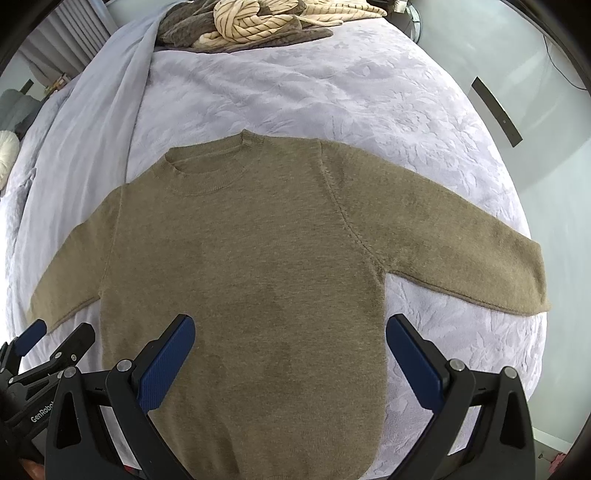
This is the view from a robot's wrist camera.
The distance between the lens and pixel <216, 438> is 21 centimetres.
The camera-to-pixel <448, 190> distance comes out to 25 centimetres.
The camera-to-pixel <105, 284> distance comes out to 27 centimetres.
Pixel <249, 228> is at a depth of 28 centimetres.
